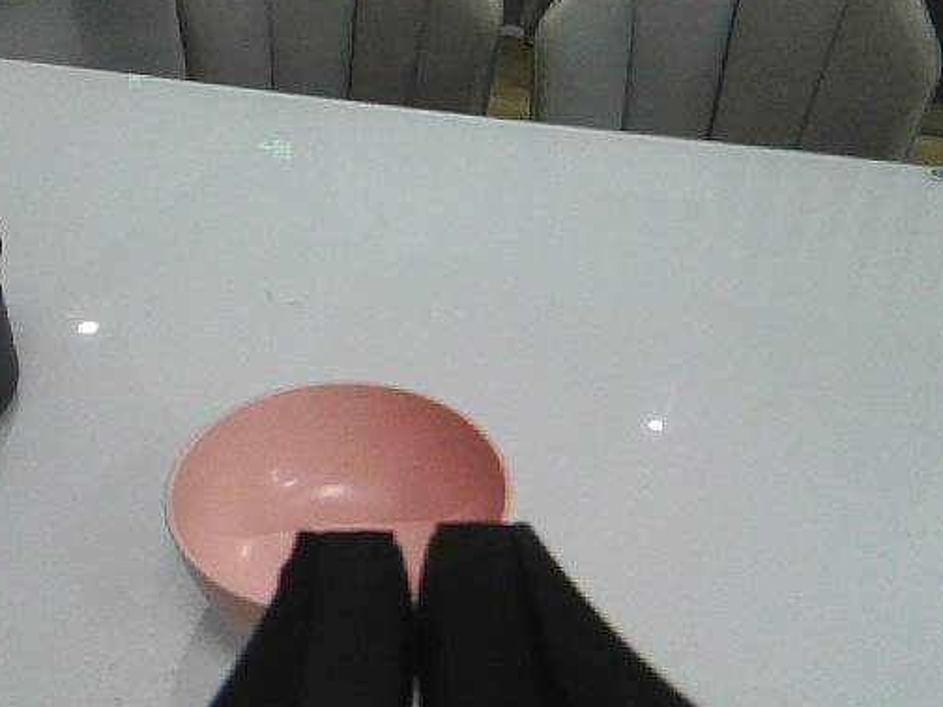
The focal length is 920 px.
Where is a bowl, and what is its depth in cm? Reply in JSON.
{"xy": [326, 455], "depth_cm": 41.0}
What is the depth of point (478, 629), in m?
0.094
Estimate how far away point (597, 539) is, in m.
0.413
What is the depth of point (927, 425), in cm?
48.9
